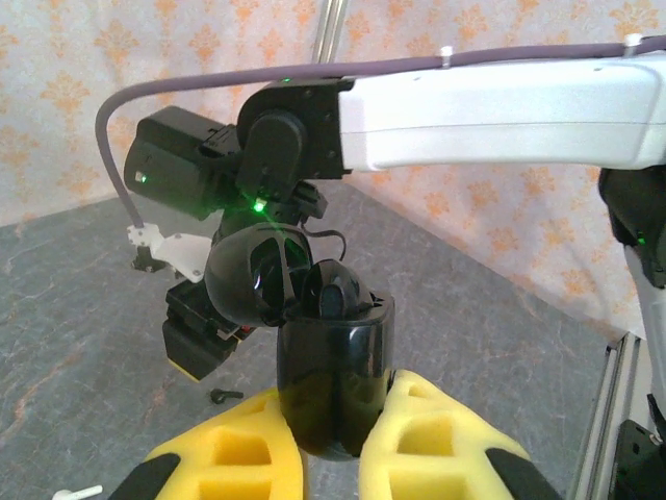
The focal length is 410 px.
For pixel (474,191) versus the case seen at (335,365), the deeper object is pixel (474,191).
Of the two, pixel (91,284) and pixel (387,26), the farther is pixel (387,26).
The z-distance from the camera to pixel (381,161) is two hundred forty-nine millimetres.
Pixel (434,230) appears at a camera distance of eight hundred thirty-nine millimetres.
